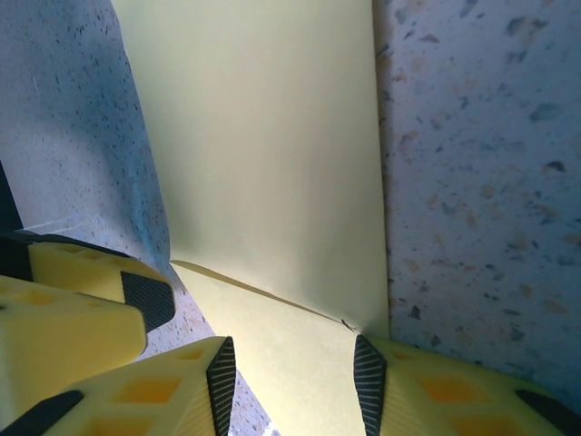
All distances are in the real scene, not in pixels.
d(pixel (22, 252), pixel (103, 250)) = 3.1 centimeters
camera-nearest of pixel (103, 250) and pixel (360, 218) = pixel (360, 218)
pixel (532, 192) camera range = 5.6 centimeters
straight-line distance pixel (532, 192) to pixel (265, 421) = 13.6 centimeters
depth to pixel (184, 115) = 12.1 centimeters
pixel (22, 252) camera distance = 14.3 centimeters
